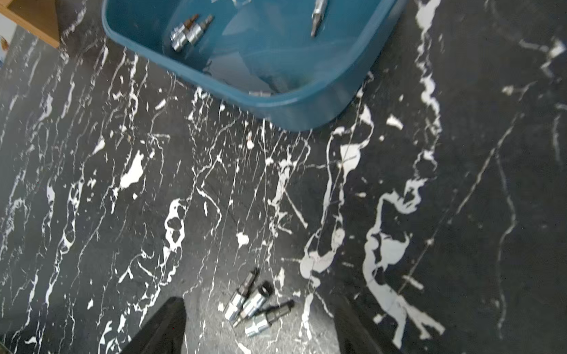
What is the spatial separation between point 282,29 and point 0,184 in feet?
1.573

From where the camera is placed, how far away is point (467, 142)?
5.89 inches

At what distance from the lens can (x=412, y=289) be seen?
0.141 meters

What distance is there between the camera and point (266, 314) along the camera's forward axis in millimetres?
158

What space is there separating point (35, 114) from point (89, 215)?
0.773ft

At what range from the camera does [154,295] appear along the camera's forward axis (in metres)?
0.192

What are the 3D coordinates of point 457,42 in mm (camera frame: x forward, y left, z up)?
(163, -113, 83)

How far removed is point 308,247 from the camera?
16.3 cm

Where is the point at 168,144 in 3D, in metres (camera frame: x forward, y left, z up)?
(0.224, 0.119, 0.031)

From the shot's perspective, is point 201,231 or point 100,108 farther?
point 100,108

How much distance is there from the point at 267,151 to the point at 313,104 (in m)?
0.072

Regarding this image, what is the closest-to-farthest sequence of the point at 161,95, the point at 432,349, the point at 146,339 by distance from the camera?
the point at 146,339 < the point at 432,349 < the point at 161,95

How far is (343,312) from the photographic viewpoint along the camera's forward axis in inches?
3.50

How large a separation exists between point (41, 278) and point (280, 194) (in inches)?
12.12

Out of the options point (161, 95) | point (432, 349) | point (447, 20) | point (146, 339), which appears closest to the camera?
point (146, 339)

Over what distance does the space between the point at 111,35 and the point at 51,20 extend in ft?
1.119

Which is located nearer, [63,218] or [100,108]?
[63,218]

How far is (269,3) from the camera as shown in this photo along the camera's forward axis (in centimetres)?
21.7

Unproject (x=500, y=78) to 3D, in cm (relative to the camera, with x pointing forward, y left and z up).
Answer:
(15.2, -12.9, 5.5)

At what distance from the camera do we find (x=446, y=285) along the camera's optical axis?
138mm

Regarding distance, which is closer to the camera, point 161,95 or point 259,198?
point 259,198

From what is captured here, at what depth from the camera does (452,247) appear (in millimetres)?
140

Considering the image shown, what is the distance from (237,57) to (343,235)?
17.5 cm
